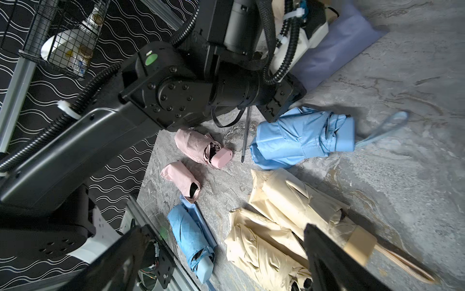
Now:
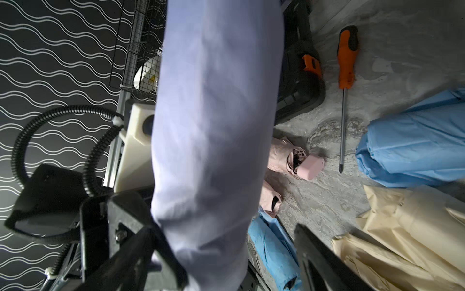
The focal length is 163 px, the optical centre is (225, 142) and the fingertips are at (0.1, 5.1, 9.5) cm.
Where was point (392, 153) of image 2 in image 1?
[266, 144]
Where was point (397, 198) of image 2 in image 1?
[266, 177]
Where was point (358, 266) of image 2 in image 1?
[241, 229]
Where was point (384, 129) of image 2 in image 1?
[264, 128]
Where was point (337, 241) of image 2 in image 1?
[232, 213]
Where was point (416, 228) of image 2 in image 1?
[271, 195]
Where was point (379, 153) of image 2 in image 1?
[259, 144]
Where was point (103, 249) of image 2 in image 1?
out of view
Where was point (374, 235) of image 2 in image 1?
[254, 205]
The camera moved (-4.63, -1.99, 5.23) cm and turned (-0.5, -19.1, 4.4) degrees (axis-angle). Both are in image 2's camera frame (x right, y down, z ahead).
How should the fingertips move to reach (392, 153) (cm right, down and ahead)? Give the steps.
Same point in image 1: (266, 144)
Lens distortion: small
With the camera's turn undone = (266, 144) rotated by (0.5, 19.1, -4.4) degrees = (332, 137)
Parallax in x = 332 - 392 = -60 px
Pixels from centre = 332 - 225 = 107 px
Depth = (focal length × move right - pixels from centre × move ahead) / parallax = (163 × (-4.63) - 107 × 5.23) / (-60) = (-754.69 - 559.61) / (-60) = -1314.3 / (-60) = 21.9 cm
Right of the camera ≈ 22.6 cm
Down from the camera ≈ 1.3 cm
From the fingertips = (right, down, depth) - fingertips = (22.6, 1.3, 21.9) - (0.1, 5.1, 9.5) = (22.5, -3.8, 12.4) cm
Between the fingers? no
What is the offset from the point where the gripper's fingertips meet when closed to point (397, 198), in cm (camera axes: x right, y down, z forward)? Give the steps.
Same point in image 1: (266, 177)
Lens distortion: small
With the camera's turn undone = (266, 177) rotated by (0.5, 19.1, -4.4) degrees = (335, 175)
Parallax in x = 335 - 397 = -62 px
Pixels from centre = 335 - 225 = 110 px
Depth = (focal length × move right - pixels from centre × move ahead) / parallax = (163 × (-4.63) - 110 × 5.23) / (-62) = (-754.69 - 575.3) / (-62) = -1329.99 / (-62) = 21.5 cm
Right of the camera ≈ 22.8 cm
Down from the camera ≈ 6.9 cm
From the fingertips = (right, down, depth) - fingertips = (22.8, 6.9, 21.5) - (0.1, 5.1, 9.5) = (22.7, 1.8, 12.0) cm
Between the fingers? no
